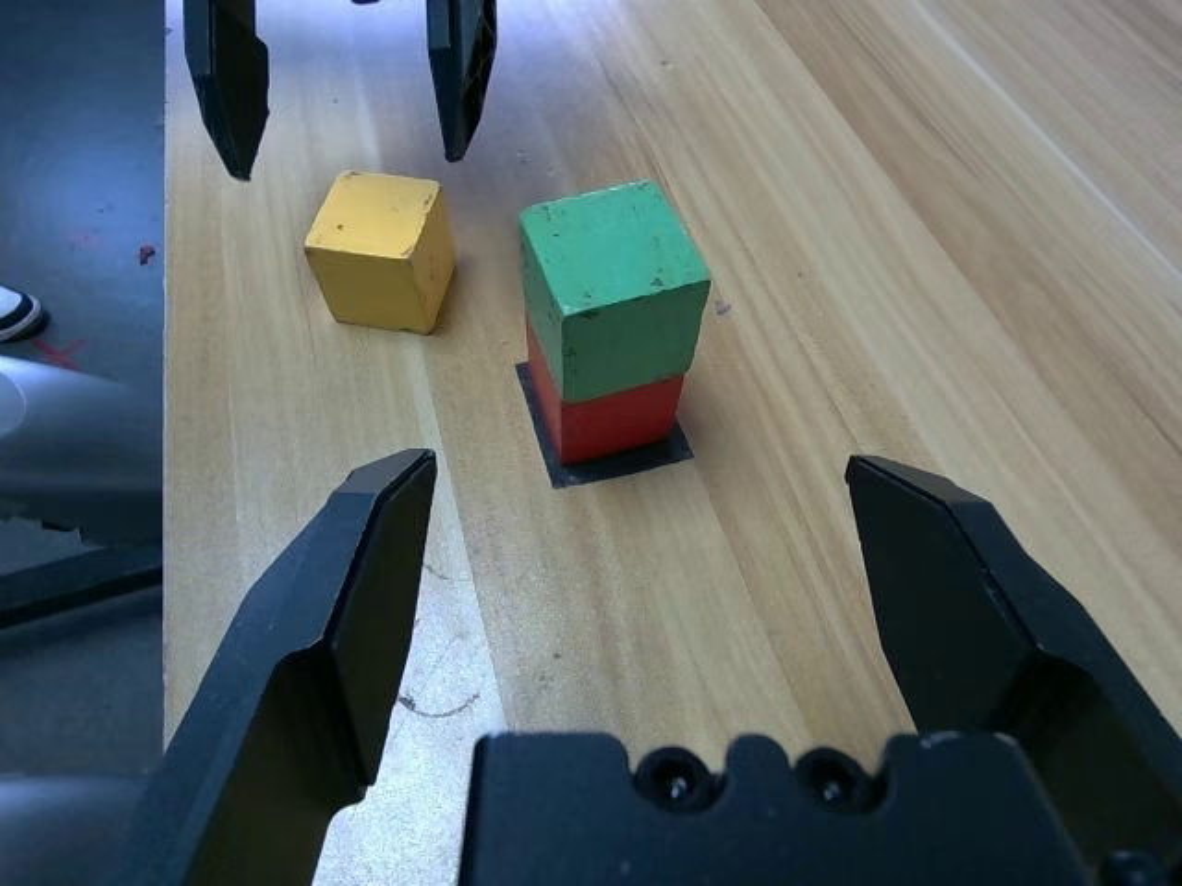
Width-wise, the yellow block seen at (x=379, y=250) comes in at 5.5 cm.
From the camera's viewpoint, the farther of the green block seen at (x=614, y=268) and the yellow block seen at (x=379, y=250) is the yellow block.
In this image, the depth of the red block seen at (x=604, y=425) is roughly 22.9 cm.
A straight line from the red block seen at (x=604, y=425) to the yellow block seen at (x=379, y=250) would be 9.6 cm long.
